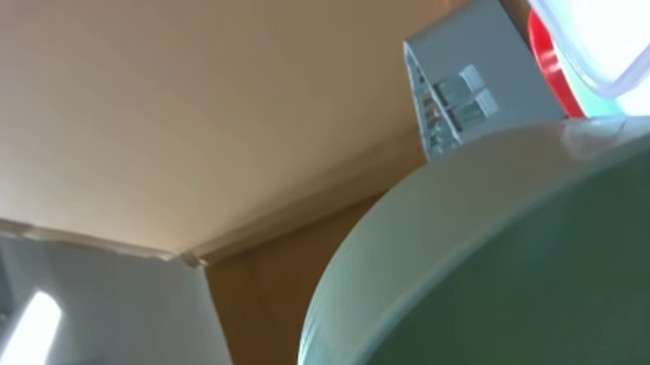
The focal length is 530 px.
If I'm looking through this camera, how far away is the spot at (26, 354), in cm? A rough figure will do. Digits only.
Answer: 195
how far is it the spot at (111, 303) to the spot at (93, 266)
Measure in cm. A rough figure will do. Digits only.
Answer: 23
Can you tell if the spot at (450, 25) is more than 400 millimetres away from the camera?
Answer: yes
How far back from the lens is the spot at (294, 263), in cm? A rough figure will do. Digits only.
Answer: 129
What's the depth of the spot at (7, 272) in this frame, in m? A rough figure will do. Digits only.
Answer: 2.62
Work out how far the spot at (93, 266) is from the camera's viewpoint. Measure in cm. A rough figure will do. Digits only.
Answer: 282
